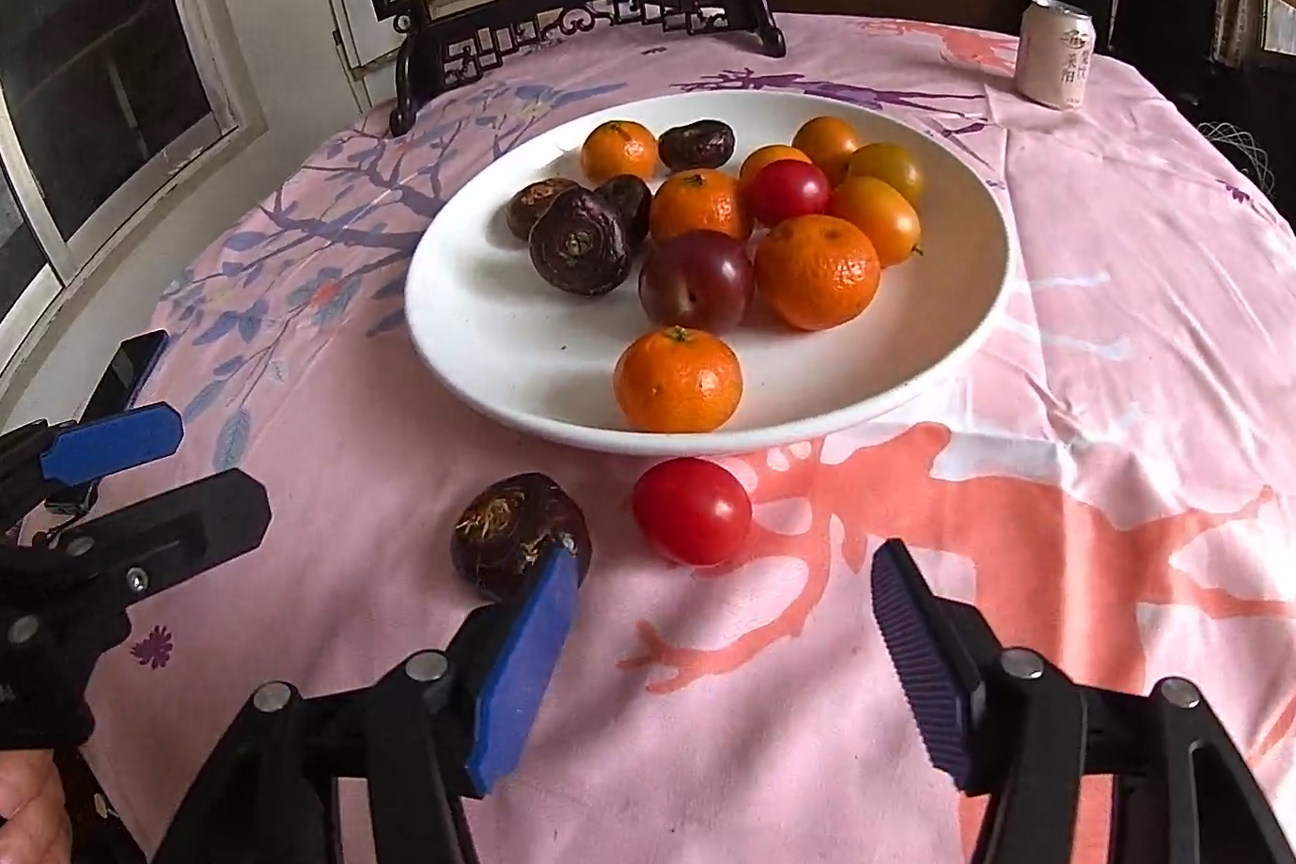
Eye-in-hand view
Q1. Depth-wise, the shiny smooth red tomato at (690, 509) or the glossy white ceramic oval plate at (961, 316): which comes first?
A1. The shiny smooth red tomato

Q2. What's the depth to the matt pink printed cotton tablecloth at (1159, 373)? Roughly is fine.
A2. 19 cm

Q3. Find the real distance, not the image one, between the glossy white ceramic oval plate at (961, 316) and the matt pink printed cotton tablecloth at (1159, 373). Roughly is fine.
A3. 10 cm

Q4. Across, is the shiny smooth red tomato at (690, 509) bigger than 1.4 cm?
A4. Yes

